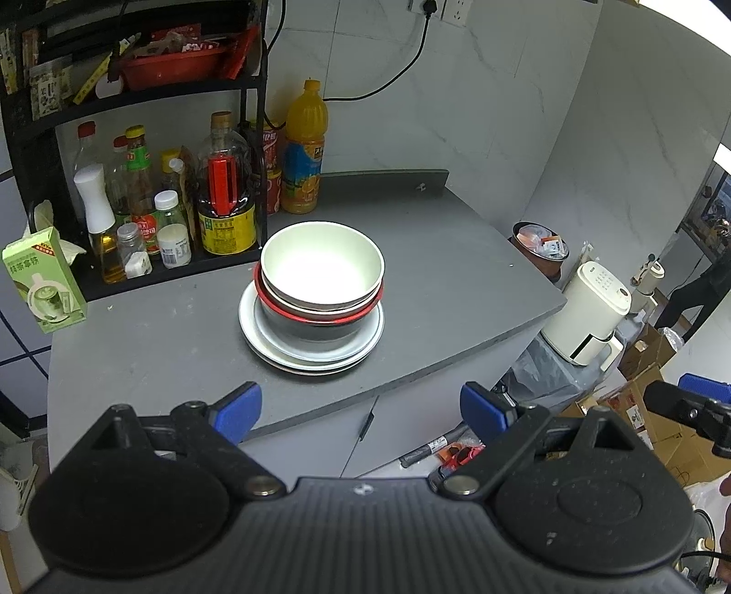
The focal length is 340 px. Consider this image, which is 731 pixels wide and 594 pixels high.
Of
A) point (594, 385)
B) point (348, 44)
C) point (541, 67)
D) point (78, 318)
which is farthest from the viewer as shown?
point (594, 385)

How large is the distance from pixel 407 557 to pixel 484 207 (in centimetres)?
123.3

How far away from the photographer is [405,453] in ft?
3.44

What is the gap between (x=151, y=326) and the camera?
43.8 cm

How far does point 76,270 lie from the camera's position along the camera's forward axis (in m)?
0.45

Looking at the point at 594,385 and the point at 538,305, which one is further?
the point at 594,385

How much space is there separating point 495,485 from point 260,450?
1.489ft

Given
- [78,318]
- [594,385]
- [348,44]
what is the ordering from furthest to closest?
1. [594,385]
2. [348,44]
3. [78,318]

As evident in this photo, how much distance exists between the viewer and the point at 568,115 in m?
0.97

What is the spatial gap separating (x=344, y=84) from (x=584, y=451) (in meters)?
0.74

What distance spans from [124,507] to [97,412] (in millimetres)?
425

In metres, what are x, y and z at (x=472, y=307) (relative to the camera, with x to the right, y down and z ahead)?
(0.196, 0.008, 0.586)

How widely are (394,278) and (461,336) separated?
158 millimetres

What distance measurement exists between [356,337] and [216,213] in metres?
0.29

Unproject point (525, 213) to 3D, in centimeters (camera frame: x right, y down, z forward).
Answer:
(68.7, -37.9, 128.6)

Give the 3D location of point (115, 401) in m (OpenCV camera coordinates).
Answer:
(-0.323, 0.128, 0.345)

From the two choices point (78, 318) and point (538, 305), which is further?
point (538, 305)

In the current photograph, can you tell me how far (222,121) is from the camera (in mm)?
416

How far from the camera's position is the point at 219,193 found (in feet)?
1.50

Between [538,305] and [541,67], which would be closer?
[538,305]

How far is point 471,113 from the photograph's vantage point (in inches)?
31.64

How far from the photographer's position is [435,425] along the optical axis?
0.85m

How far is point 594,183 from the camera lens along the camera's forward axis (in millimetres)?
975
